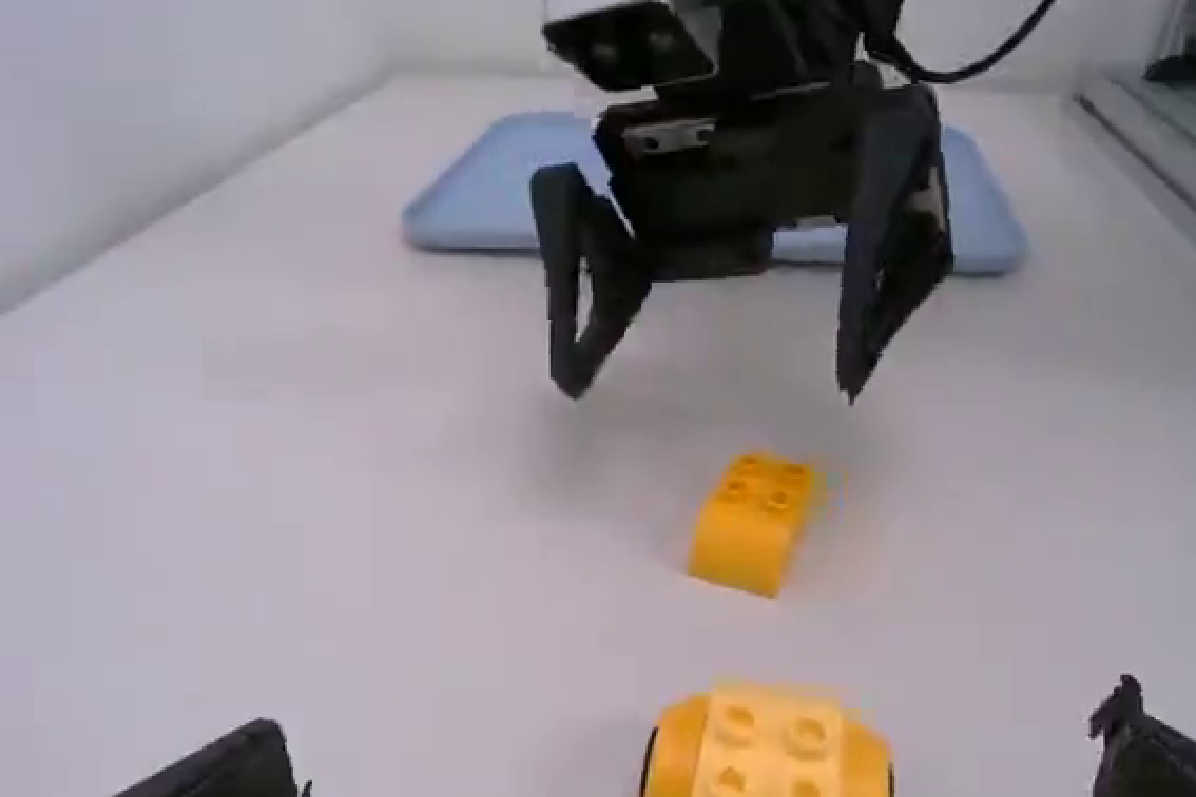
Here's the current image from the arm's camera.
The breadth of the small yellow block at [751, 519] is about 3 centimetres.
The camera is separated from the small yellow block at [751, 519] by 28 centimetres.
